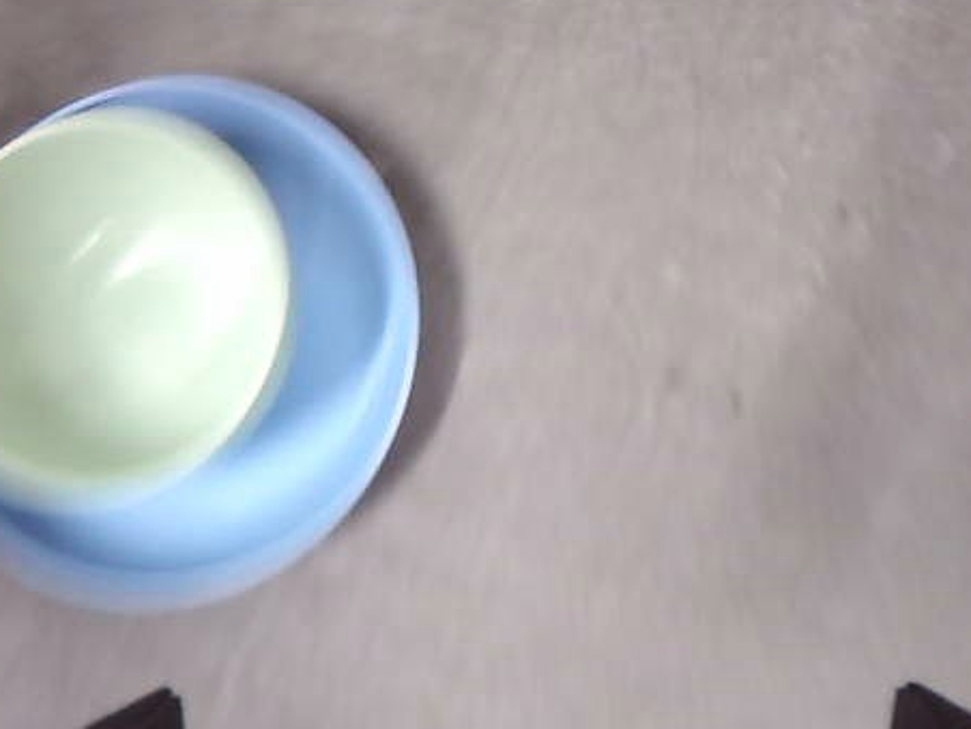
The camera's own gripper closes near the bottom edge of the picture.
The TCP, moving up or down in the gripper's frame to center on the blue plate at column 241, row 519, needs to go 7 centimetres down.
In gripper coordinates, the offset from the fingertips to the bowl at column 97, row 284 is 17 centimetres left, 1 centimetre up and 27 centimetres forward.
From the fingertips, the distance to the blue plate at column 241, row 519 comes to 26 centimetres.
